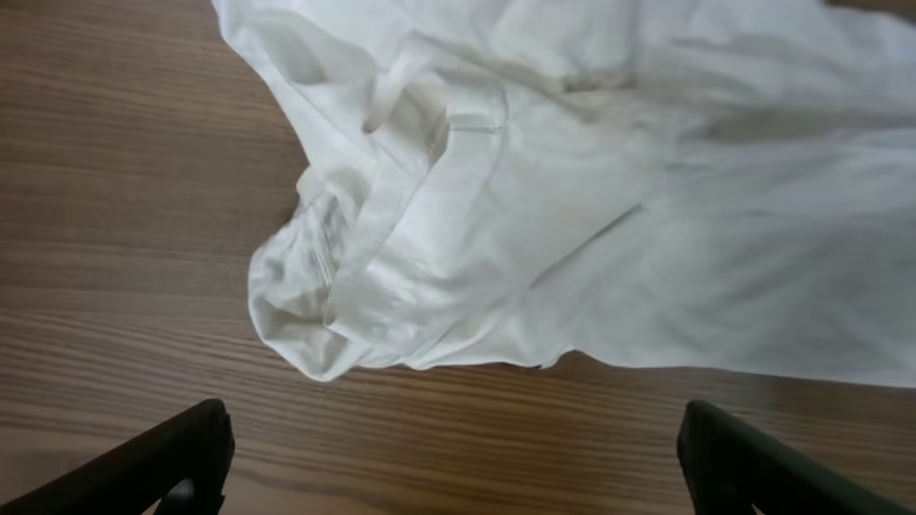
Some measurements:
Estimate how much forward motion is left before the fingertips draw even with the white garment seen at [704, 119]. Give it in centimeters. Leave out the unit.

15.8

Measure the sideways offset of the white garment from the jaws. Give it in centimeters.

11.9 to the right

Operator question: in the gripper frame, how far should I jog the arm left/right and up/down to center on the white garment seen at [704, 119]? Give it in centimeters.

11.9 to the right / 3.5 up

